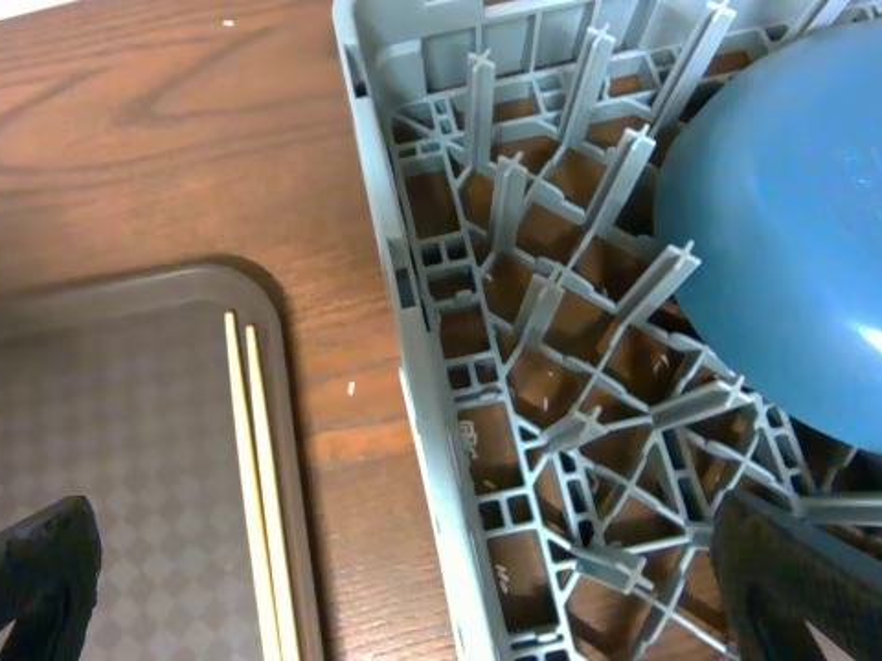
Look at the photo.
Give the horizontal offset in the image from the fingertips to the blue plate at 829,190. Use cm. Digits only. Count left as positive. -15.4
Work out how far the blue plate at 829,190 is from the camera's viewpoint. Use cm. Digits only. 21.9
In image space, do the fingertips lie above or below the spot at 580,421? below
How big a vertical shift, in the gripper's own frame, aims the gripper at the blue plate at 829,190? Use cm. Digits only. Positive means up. 2.7
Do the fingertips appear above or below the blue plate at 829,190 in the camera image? below
